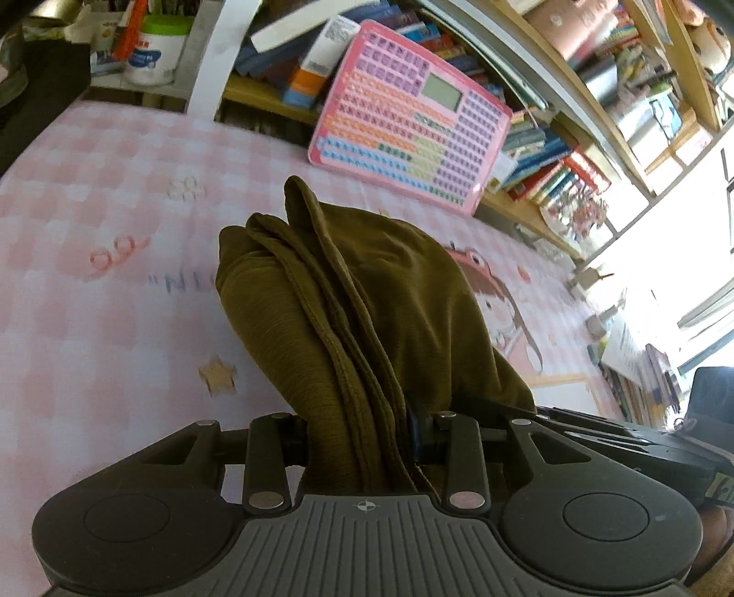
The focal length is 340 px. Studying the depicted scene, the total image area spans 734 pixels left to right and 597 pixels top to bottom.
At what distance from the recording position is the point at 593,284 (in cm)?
67.1

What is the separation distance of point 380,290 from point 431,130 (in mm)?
392

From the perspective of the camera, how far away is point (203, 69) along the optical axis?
0.294m

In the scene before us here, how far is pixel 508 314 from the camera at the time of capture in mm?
456

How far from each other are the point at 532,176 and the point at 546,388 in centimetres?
47.6

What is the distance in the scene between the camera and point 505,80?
39.8cm

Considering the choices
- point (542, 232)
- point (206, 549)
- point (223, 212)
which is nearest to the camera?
point (206, 549)

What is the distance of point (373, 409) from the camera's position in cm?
11.8

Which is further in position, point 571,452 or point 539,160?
point 539,160

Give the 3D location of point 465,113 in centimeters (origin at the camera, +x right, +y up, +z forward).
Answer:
(15.1, 31.4, 44.6)

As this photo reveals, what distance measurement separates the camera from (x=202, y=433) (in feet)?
0.266

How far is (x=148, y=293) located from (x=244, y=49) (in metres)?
0.377

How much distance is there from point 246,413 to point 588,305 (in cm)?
77.8

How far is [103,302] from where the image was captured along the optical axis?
0.185 m

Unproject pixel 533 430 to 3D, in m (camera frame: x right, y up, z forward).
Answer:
(0.049, -0.033, 0.089)

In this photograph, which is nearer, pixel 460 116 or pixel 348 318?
pixel 348 318

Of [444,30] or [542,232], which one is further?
[542,232]

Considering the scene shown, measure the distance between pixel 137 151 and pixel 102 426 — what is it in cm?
27.9

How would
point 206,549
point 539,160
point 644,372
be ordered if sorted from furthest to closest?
point 539,160 > point 644,372 > point 206,549

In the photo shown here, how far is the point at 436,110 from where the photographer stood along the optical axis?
42.5 cm

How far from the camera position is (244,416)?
203 mm

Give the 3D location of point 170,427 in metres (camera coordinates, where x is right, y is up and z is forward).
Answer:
(-0.118, -0.066, 0.173)

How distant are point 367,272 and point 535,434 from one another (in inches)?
4.28
